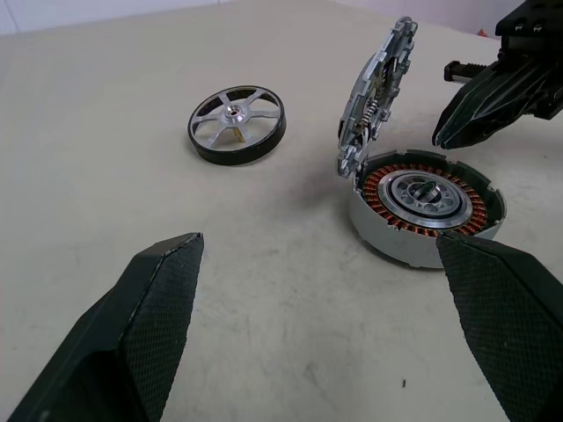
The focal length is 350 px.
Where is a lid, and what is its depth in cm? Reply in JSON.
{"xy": [378, 98], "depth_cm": 17.7}
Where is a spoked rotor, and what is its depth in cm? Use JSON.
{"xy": [238, 126], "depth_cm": 26.7}
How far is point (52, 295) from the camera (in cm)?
17.1
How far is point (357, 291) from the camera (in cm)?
18.3
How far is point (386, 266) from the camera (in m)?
0.195
